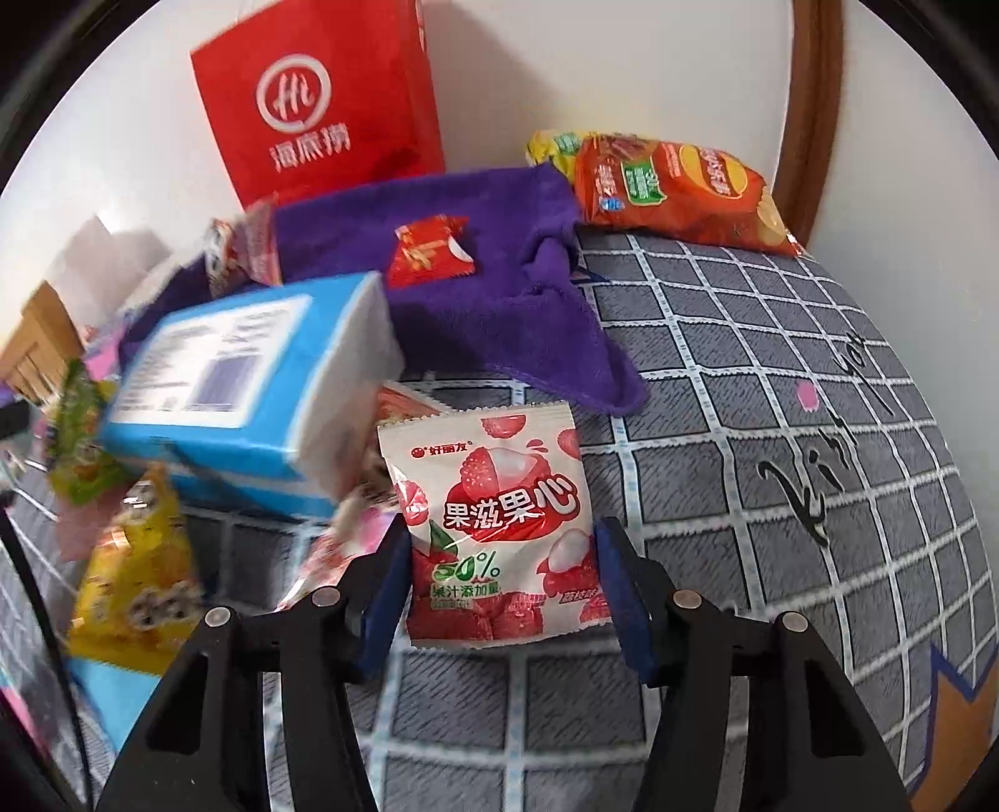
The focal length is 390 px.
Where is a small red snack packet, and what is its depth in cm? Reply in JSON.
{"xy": [491, 486], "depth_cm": 10.6}
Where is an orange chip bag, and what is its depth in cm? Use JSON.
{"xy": [688, 193], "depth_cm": 23.3}
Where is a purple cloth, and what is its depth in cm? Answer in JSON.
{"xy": [518, 320], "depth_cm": 15.9}
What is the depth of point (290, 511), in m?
0.132
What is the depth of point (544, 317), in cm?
15.7
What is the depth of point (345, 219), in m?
0.296
